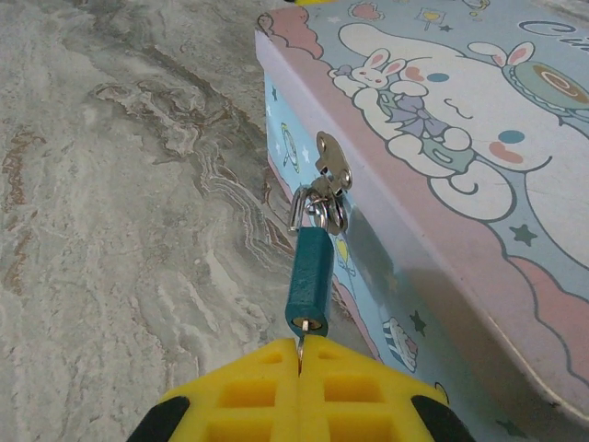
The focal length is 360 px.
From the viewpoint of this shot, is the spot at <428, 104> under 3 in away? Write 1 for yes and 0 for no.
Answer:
0
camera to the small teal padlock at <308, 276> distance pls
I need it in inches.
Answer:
It's 3.7 in away.
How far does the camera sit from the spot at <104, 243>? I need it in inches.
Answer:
About 6.5 in.
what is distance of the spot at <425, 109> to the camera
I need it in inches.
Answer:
4.5 in.
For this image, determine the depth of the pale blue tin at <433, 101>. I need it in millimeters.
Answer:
115 mm or so.
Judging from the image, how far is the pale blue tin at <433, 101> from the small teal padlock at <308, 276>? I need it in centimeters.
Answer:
Around 7.0 cm.
